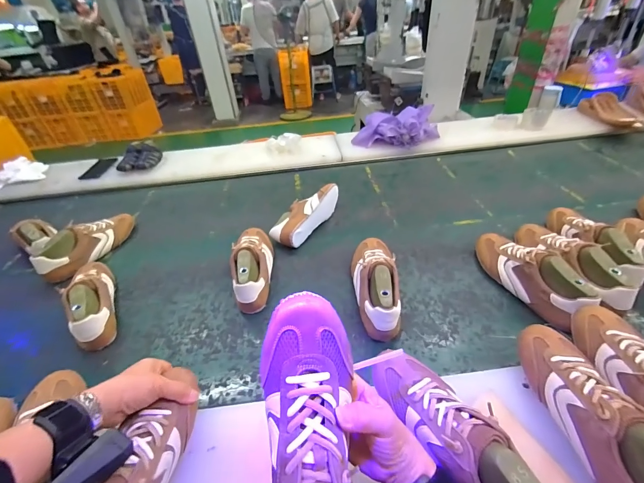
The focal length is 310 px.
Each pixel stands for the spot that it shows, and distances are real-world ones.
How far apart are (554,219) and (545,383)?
552 millimetres

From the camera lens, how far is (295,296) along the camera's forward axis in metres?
0.29

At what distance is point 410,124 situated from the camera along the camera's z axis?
1.14 metres

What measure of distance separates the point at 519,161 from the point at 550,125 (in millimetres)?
305

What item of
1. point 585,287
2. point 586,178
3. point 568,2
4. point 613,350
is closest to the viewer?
point 613,350

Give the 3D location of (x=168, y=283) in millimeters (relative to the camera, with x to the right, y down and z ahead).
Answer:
(-373, 101, 741)

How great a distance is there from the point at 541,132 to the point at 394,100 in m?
0.64

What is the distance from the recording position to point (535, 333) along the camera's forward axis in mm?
455

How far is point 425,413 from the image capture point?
0.36 m

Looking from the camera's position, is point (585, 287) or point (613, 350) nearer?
point (613, 350)

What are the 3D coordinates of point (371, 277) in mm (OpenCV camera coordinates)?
(97, 70, 602)

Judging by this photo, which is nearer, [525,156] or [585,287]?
[585,287]

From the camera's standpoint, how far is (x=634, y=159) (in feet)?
3.70

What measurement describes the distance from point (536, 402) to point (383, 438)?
269mm

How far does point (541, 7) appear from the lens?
145.5 cm

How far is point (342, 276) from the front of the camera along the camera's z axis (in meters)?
0.73

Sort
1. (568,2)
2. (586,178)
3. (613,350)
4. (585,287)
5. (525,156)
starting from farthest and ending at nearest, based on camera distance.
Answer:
1. (568,2)
2. (525,156)
3. (586,178)
4. (585,287)
5. (613,350)

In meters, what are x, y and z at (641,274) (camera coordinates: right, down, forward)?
(0.599, 0.062, 0.573)

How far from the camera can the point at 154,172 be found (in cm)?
116.1

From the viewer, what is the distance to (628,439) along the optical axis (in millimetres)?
310

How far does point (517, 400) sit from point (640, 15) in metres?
2.40

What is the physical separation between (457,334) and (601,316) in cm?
21.1

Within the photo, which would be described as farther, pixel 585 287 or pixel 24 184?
pixel 24 184
